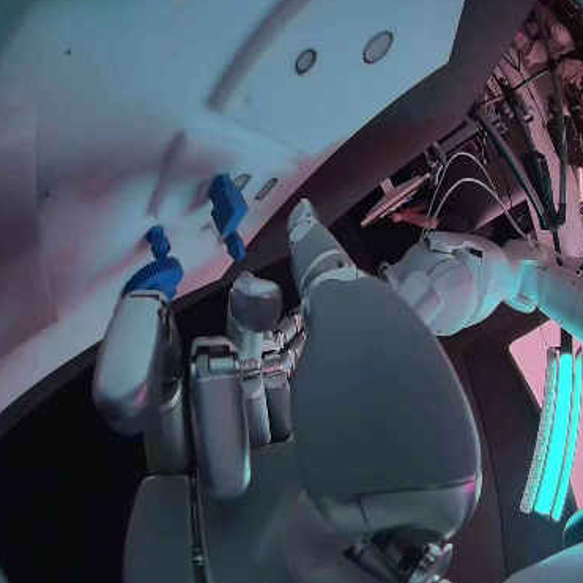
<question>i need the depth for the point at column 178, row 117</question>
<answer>About 79 millimeters</answer>
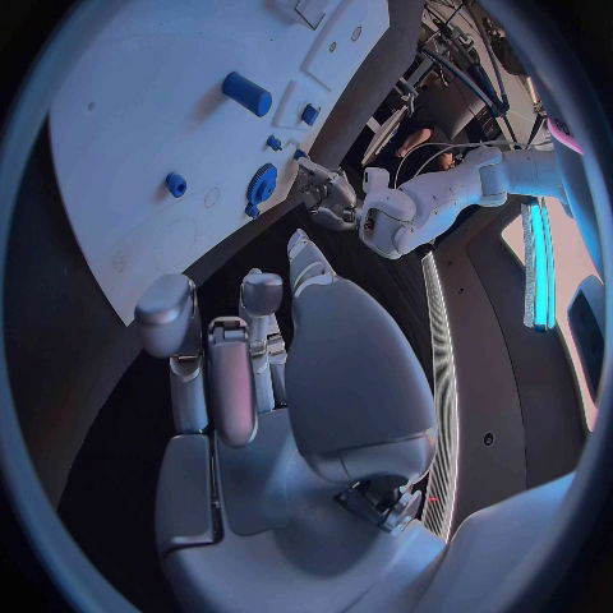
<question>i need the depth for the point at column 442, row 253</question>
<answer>About 2264 millimeters</answer>
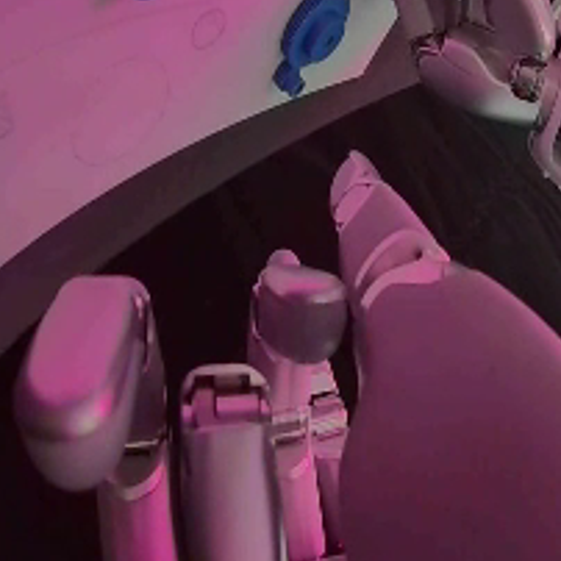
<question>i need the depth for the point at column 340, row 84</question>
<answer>About 421 millimeters</answer>
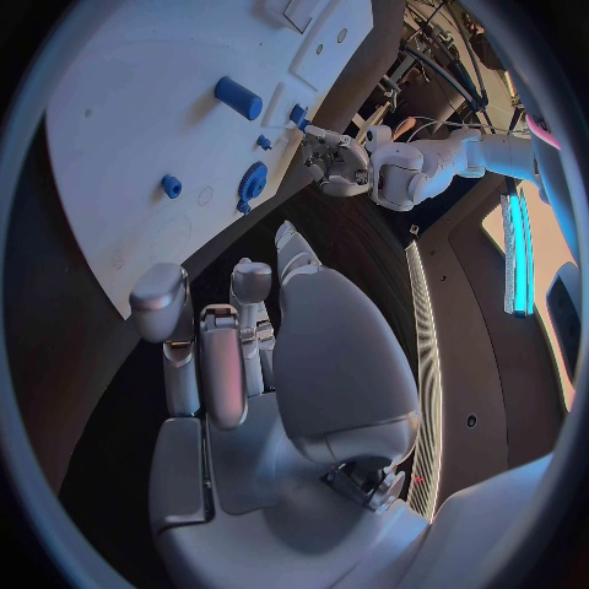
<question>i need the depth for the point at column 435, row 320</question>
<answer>About 1472 millimeters</answer>
